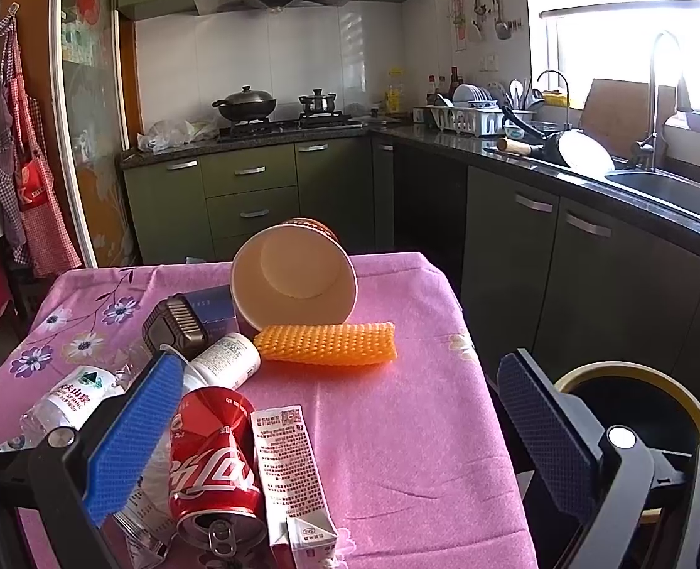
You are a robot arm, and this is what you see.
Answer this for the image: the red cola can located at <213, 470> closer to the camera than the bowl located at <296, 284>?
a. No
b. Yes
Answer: b
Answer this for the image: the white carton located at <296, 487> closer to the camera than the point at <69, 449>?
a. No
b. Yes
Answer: a
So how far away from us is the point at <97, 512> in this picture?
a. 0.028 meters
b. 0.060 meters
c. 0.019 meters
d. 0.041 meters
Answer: b
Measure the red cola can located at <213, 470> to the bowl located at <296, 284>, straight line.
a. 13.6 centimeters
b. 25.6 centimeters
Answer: b
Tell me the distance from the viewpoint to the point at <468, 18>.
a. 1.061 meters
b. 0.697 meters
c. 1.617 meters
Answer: c
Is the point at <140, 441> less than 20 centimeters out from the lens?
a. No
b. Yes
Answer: b
